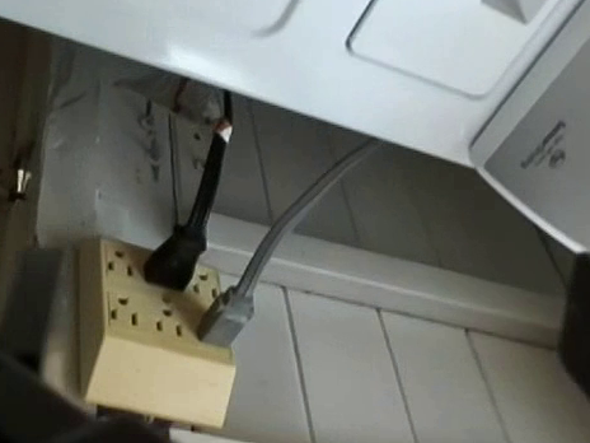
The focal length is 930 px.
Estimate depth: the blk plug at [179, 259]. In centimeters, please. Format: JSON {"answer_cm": 54.5}
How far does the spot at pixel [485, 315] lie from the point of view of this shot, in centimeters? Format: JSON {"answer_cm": 80.7}
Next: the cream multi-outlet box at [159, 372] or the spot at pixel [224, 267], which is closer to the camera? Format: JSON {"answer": "cream multi-outlet box at [159, 372]"}
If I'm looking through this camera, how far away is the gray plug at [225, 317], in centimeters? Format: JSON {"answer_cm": 52.9}
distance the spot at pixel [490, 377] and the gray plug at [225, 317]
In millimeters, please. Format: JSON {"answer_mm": 326}
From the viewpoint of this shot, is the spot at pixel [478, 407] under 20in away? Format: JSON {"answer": false}
